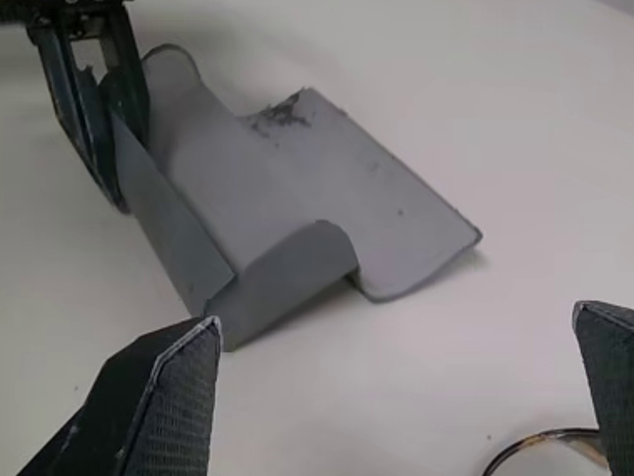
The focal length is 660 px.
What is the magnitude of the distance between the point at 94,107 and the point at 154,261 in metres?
0.067

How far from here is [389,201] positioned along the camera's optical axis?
304 mm

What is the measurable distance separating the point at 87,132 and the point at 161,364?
0.216 m

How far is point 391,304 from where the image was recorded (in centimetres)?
25.5

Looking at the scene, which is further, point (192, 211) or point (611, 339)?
point (192, 211)

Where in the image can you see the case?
[289, 216]

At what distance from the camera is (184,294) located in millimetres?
238

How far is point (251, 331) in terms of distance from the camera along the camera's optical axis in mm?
227

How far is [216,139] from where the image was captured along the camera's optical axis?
0.965 feet

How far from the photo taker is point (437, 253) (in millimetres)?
279

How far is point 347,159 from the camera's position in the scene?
326 millimetres

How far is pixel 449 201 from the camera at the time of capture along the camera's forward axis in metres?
0.311

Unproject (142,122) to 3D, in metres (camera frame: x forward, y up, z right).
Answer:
(0.289, 0.049, -0.075)

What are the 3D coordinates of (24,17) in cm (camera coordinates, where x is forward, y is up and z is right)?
(27.0, 8.7, -11.6)

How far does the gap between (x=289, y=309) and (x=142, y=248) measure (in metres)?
0.074

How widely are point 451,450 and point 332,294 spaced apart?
7.9cm

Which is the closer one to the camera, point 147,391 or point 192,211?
point 147,391

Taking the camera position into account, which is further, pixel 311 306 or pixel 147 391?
pixel 311 306
